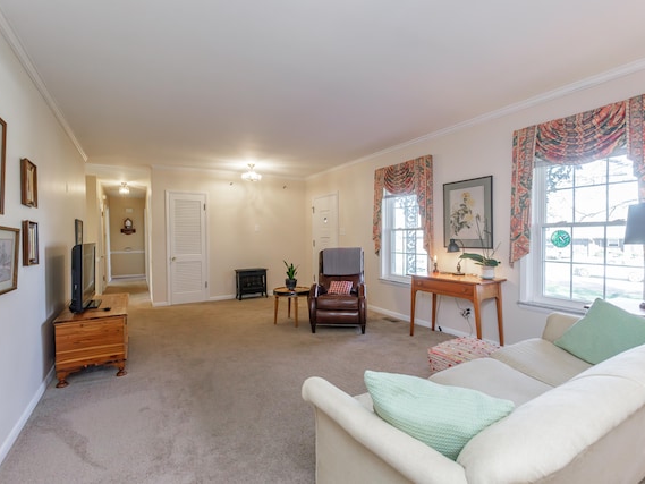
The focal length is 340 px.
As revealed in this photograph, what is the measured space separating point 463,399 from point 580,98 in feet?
10.2

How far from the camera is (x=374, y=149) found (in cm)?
488

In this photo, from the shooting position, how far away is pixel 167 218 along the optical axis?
19.2ft

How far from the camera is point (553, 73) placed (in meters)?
2.67

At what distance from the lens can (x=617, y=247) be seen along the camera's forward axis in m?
2.77

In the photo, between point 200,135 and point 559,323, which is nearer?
point 559,323

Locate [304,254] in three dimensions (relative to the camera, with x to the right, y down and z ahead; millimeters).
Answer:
(-379, 263, 7179)

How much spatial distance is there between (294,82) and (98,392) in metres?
2.89

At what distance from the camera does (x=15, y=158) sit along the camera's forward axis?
7.33ft

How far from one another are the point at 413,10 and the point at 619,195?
2.28m

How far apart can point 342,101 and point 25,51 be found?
7.78 feet

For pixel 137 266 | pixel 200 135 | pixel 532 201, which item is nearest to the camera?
pixel 532 201

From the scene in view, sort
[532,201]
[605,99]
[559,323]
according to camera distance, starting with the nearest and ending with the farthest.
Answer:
[559,323] → [605,99] → [532,201]

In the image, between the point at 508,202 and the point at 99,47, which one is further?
the point at 508,202

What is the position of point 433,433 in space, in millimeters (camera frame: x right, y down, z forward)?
(303, 521, 917)

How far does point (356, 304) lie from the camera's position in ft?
13.6

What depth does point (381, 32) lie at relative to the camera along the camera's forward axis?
2.13m

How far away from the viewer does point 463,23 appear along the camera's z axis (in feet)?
6.68

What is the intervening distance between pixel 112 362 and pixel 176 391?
2.47ft

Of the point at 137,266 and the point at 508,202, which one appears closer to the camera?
the point at 508,202

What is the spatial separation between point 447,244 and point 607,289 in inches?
61.7

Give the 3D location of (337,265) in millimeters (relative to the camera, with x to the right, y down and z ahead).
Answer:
(212, 337, 4802)

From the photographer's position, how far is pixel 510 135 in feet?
11.1
